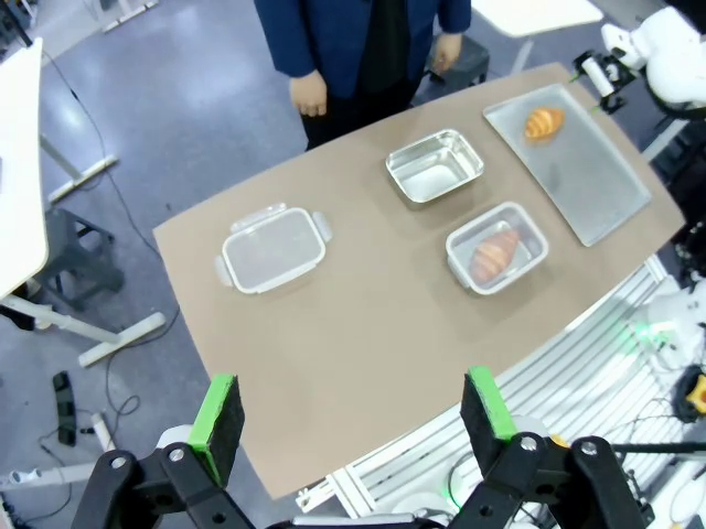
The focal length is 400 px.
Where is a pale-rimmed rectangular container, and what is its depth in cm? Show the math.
Position in the image: (458, 251)
Edge pixels: (475, 218), (516, 280)
Span in pixels = √((516 - 475)² + (280 - 218)²) = 74 px
Physical span ≈ 14.1 cm
Distance from the camera = focal length × physical span / span in pixels = 400 × 14.1 / 74 = 76.2 cm
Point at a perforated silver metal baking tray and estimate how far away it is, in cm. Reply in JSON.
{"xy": [600, 193], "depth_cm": 82.8}
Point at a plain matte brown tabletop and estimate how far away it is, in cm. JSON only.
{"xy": [365, 331], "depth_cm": 72.2}
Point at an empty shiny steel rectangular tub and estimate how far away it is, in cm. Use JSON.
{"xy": [432, 170], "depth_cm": 83.7}
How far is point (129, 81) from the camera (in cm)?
210.6
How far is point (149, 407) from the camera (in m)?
1.532
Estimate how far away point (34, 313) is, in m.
1.017
